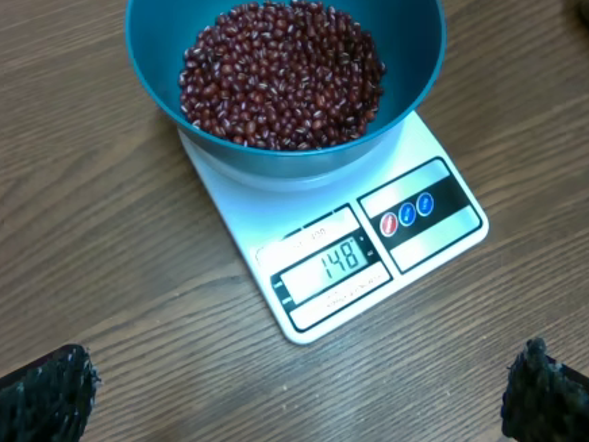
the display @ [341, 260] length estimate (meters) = 0.050
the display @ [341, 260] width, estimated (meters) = 0.021
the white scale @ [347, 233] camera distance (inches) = 10.8
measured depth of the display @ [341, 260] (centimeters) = 26.9
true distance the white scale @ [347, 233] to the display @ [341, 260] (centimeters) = 1.8
